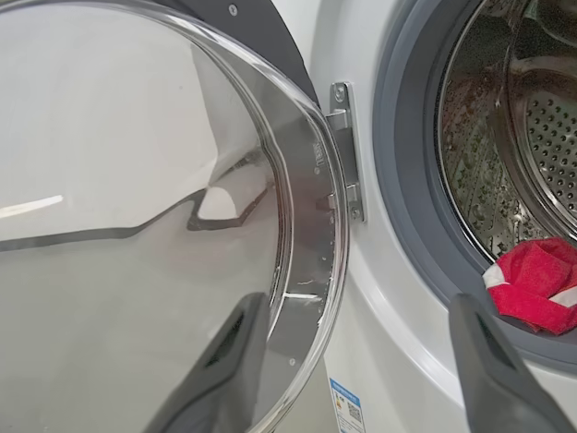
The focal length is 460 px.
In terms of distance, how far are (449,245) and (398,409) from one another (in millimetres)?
219

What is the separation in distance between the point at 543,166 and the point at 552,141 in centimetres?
4.2

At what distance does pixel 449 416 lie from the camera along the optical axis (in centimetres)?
44.0

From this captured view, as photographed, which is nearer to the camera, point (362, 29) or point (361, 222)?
point (362, 29)

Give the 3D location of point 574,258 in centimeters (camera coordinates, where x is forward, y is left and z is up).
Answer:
(42.5, -28.9, -4.0)

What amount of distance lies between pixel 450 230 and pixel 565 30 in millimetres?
356

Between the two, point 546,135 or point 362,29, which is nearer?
point 362,29

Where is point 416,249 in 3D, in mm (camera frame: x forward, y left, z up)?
(437, -126, -32)

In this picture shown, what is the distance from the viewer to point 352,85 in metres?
0.443

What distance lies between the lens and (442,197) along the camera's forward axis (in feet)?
1.570

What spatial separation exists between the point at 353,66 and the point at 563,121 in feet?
1.299

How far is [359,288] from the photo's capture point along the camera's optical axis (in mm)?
504

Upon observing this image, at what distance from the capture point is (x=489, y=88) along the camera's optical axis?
682mm

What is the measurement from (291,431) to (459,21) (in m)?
0.662

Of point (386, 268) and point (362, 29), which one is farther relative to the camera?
point (386, 268)

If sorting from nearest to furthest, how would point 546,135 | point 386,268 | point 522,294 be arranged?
point 522,294, point 386,268, point 546,135

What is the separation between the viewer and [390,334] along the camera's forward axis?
483mm

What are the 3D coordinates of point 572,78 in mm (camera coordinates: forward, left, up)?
(606, -393, 195)

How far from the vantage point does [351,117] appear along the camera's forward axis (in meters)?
0.455

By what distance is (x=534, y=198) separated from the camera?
69.5cm

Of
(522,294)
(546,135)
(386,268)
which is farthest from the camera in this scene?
(546,135)

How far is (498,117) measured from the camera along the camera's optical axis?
2.279ft

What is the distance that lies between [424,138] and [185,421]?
42.8 cm
